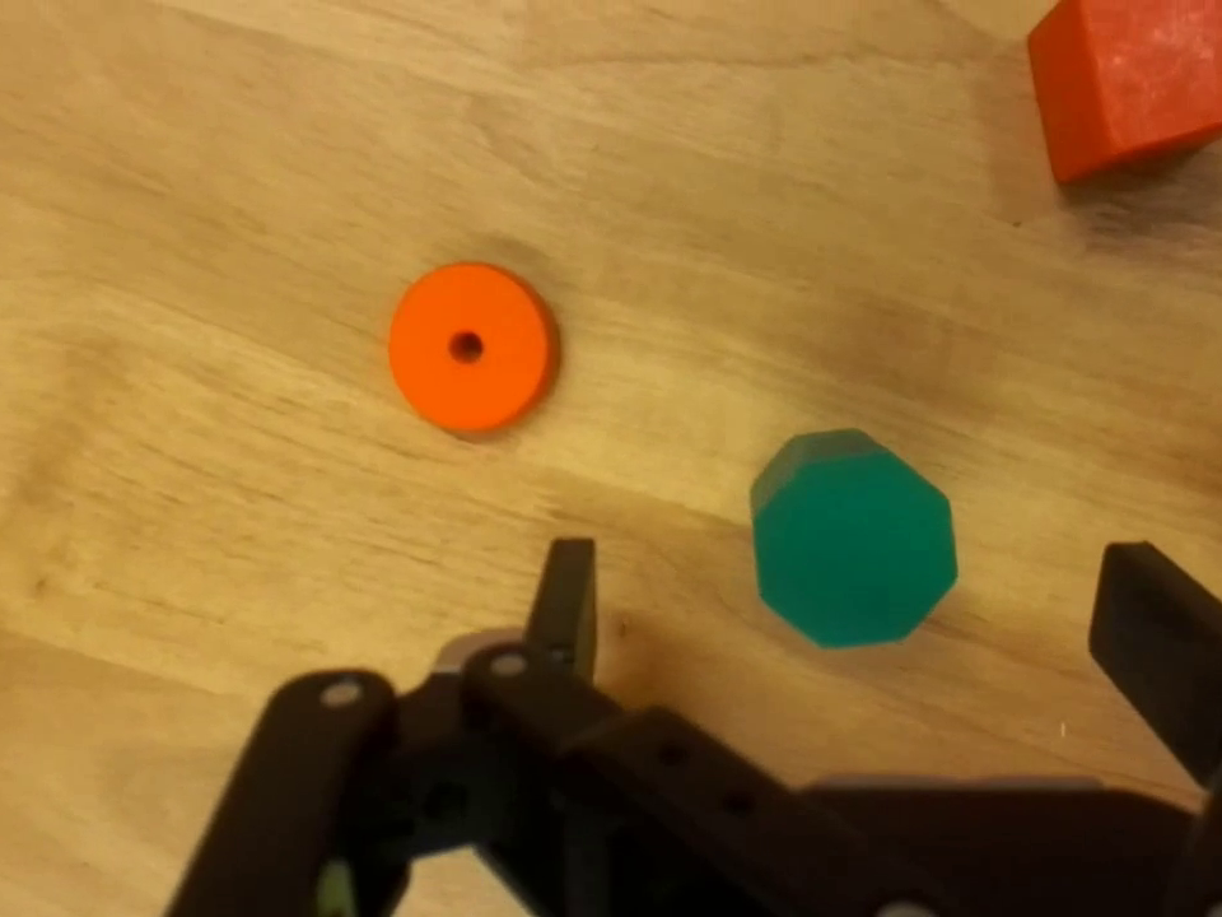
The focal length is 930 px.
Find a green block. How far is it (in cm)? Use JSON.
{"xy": [853, 517], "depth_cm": 16.9}
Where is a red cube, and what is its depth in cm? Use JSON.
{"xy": [1153, 68], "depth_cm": 16.9}
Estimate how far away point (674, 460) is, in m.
0.214
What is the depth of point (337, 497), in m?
0.220
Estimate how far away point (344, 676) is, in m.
0.108
